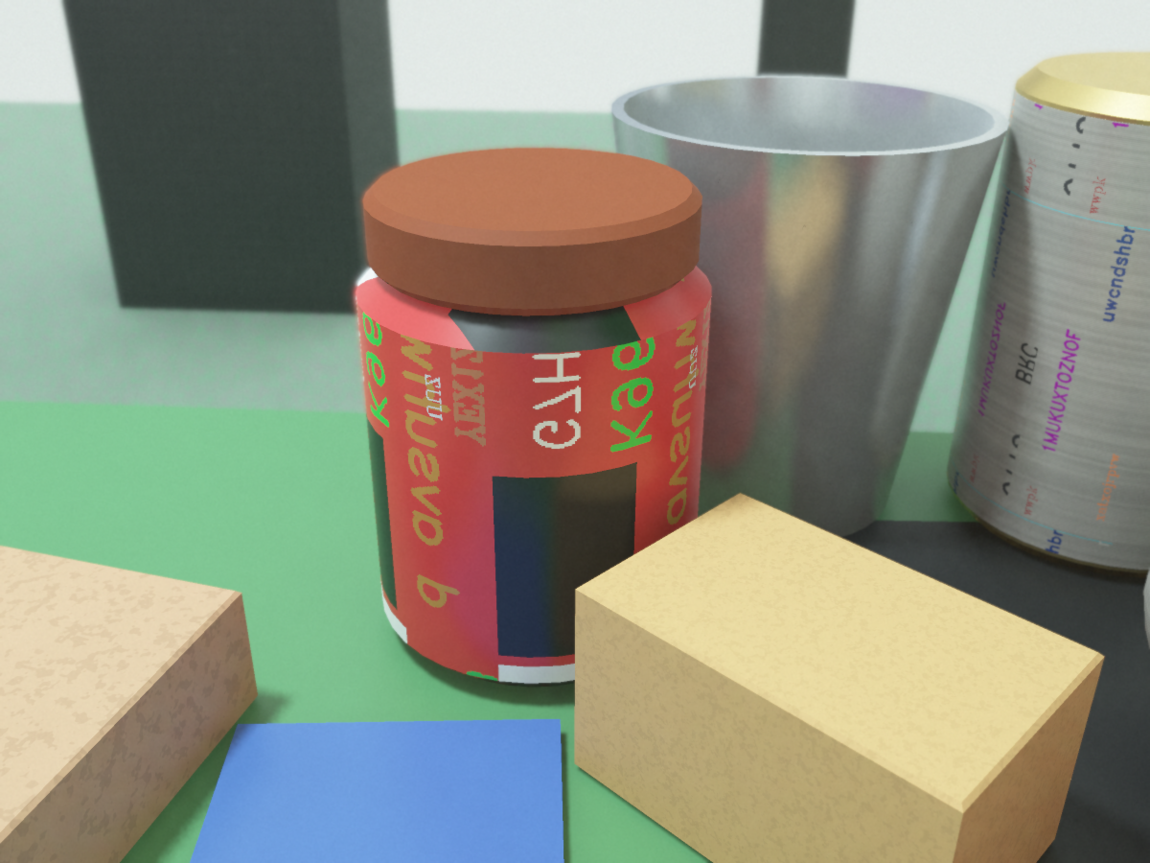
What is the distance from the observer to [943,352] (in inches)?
92.63

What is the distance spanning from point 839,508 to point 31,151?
4228mm

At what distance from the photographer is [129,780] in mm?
190

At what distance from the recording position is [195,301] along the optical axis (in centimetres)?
253.3

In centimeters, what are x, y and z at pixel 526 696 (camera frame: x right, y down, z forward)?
(-1.0, 5.4, 23.0)

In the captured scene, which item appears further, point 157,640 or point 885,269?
point 885,269

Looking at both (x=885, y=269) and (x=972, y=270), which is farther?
(x=972, y=270)

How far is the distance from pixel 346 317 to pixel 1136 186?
237.7 cm

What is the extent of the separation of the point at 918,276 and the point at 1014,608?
0.079 metres

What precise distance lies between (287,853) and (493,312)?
0.320 feet

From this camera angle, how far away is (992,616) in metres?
0.186

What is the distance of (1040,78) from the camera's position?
24.8 centimetres

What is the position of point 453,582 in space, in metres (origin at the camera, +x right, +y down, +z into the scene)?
(-0.023, 0.029, 0.218)

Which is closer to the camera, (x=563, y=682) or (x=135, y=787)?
(x=135, y=787)

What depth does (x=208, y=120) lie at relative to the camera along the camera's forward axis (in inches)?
92.31

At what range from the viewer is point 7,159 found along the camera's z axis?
378.8cm

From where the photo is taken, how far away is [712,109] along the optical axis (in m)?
0.300
